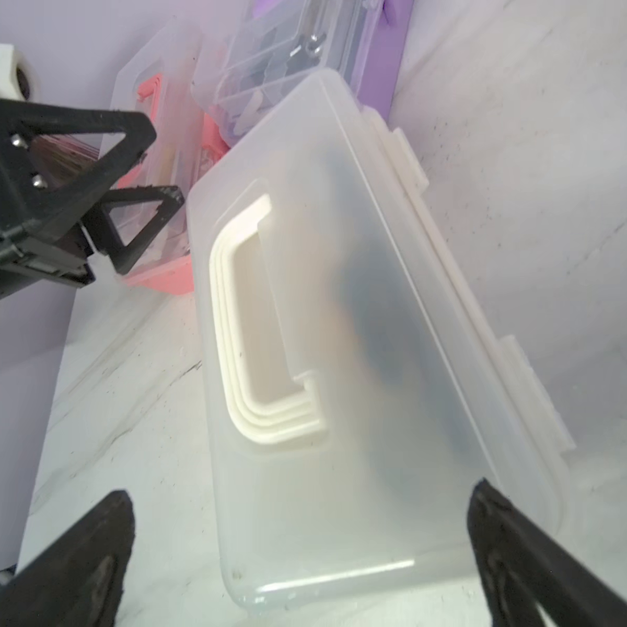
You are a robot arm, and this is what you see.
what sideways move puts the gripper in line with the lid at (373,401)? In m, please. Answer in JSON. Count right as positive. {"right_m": 0.032}
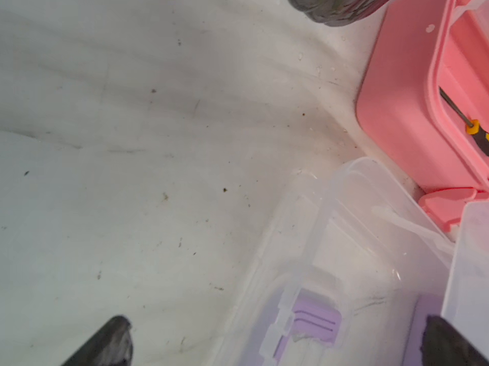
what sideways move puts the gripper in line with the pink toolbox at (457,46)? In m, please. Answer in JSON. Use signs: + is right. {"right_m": 0.180}
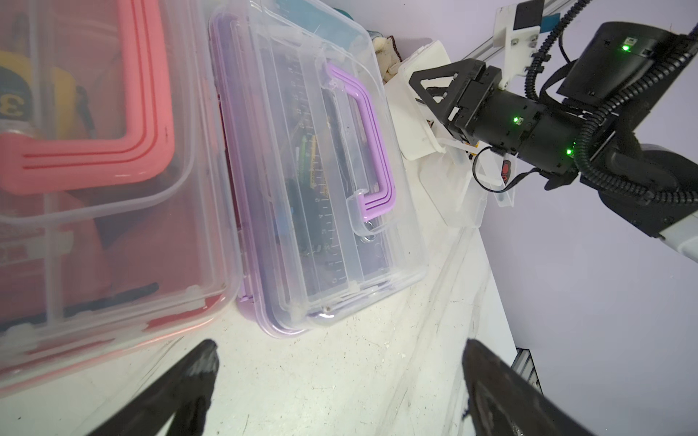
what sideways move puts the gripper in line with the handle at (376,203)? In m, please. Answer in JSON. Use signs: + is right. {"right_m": 0.031}
